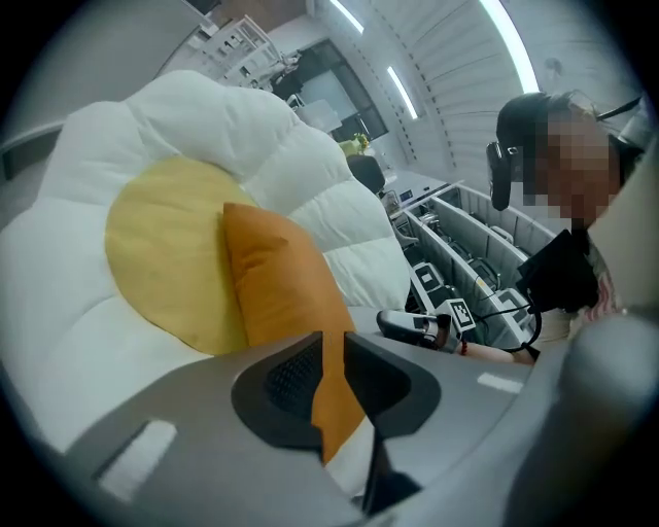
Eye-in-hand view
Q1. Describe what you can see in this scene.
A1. A large, puffy white cushion with a yellow centre fills the left side, with an orange cushion lying on it, and a black and grey gripper is in the foreground. On the right, a person wearing head-mounted gear is beside a divided grey container holding devices and cables. Behind them is a bright room with strip lights, white walls and other furniture.

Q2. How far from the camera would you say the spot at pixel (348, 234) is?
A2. 16.9 inches

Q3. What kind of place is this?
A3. It is an indoor room with pale walls and long strip lights, and it looks like a workspace.

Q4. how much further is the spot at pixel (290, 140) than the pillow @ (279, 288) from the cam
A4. 7.3 inches

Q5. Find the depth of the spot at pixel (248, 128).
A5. 10.4 inches

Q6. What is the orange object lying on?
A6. A large white and yellow flower-shaped cushion

